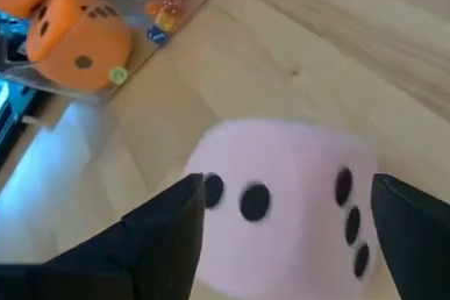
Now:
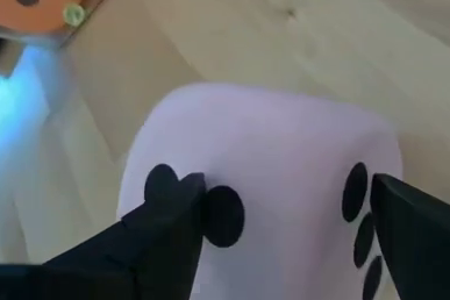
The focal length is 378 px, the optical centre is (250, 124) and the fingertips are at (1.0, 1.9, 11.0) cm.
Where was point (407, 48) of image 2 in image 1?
[379, 96]
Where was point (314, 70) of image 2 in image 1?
[313, 114]
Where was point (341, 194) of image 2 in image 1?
[333, 188]
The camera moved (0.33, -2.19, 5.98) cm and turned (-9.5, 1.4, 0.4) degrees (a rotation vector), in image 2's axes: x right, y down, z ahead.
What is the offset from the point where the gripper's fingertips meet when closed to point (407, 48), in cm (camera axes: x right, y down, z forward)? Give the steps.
Same point in image 1: (379, 96)
Lens distortion: small
With the camera's turn undone = (379, 96) rotated by (9.5, -1.4, -0.4) degrees = (372, 31)
Disparity in x = 372 - 407 = -35 px
Pixels from centre = 372 - 250 = 122 px
Depth = (focal length × move right - pixels from centre × move ahead) / disparity = (378 × 0.33 - 122 × 5.98) / (-35) = (124.74 - 729.56) / (-35) = -604.82 / (-35) = 17.3 cm
Right of the camera = (x - centre x) × depth / focal length = (407 - 250) × 17.3 / 378 = 7.2 cm
Down from the camera = (y - centre y) × depth / focal length = (48 - 124) × 17.3 / 378 = -3.5 cm
From the fingertips = (right, down, depth) - fingertips = (7.2, -3.5, 17.3) - (1.0, 1.9, 11.0) = (6.2, -5.4, 6.3) cm
If I closed now, would that point be between the fingertips? no
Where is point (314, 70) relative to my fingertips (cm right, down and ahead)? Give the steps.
Same point in image 1: (313, 114)
Lens distortion: small
With the camera's turn undone = (313, 114) rotated by (9.5, -1.4, -0.4) degrees = (304, 50)
Disparity in y = 50 - 70 = -20 px
Pixels from centre = 50 - 124 = -74 px
Depth = (focal length × move down - pixels from centre × move ahead) / disparity = (378 × (-2.19) - (-74) × 5.98) / (-20) = (-827.82 - (-442.52)) / (-20) = -385.3 / (-20) = 19.3 cm
Right of the camera = (x - centre x) × depth / focal length = (314 - 250) × 19.3 / 378 = 3.3 cm
Down from the camera = (y - centre y) × depth / focal length = (70 - 124) × 19.3 / 378 = -2.8 cm
From the fingertips = (right, down, depth) - fingertips = (3.3, -2.8, 19.3) - (1.0, 1.9, 11.0) = (2.3, -4.7, 8.3) cm
If I closed now, would that point be between the fingertips? no
